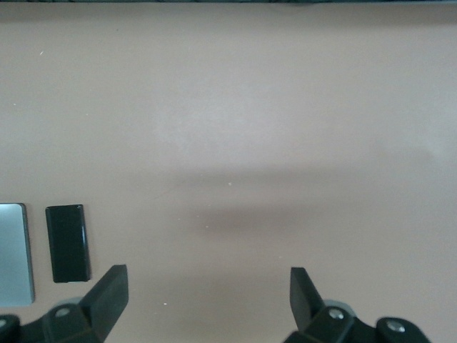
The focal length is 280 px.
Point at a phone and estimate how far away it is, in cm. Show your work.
Pixel: (67, 235)
Opposite edges: (64, 206), (72, 281)
Apparent size = √((72 - 64)² + (281 - 206)²) = 75 px
True size ≈ 15.6 cm
Depth = focal length × true size / apparent size = 280 × 15.6 / 75 = 58.2 cm
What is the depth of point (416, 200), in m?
0.548
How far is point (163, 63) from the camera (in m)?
0.523
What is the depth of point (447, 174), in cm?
54.3
